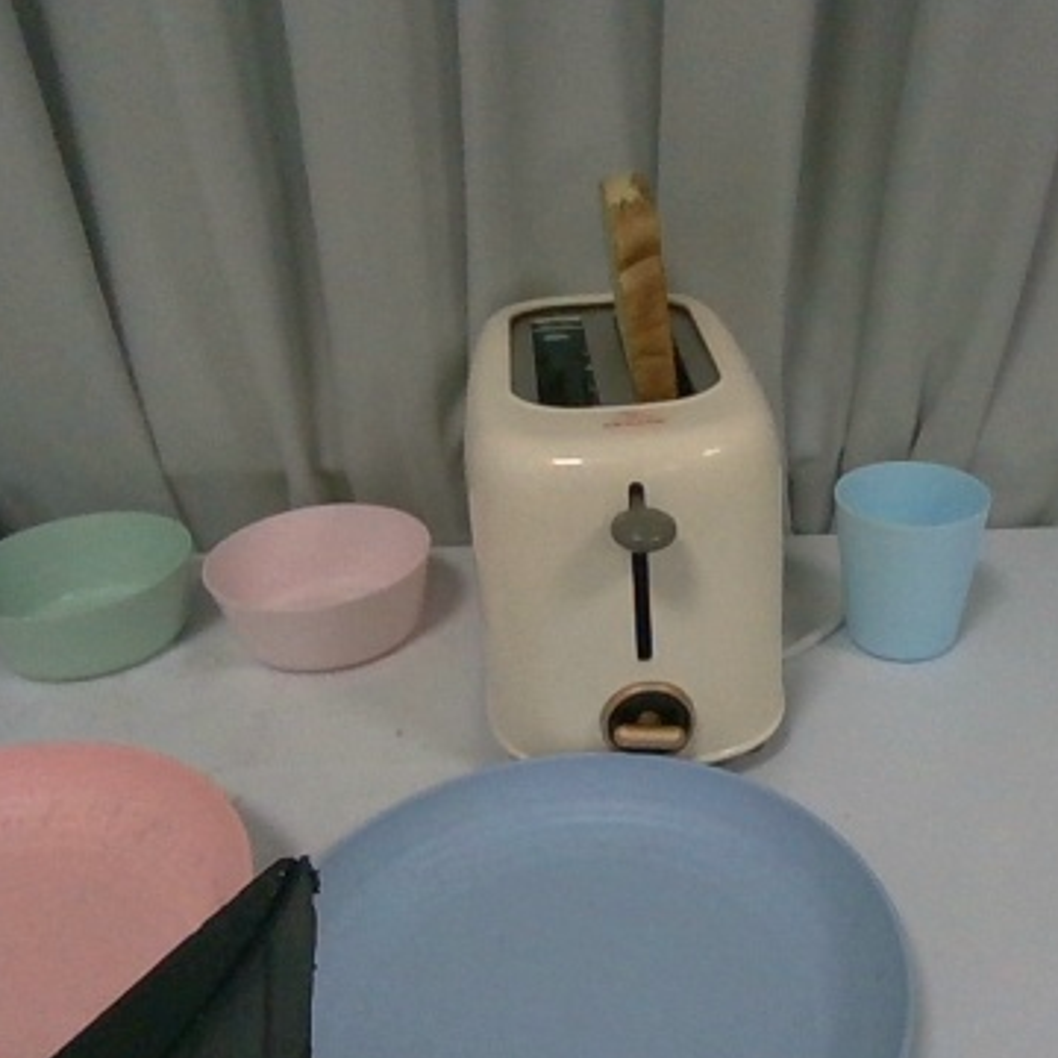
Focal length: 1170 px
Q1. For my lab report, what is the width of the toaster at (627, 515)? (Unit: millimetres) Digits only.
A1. 128

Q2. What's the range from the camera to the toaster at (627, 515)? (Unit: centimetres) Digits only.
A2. 44.0

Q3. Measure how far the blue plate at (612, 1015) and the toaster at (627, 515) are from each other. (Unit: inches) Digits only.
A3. 7.1

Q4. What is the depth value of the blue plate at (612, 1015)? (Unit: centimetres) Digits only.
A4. 40.8

